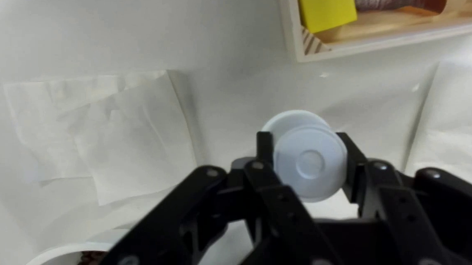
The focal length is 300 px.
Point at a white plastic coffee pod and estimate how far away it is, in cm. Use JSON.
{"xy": [310, 147], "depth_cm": 14.3}
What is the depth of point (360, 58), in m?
0.217
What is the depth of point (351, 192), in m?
0.139
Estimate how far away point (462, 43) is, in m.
0.211
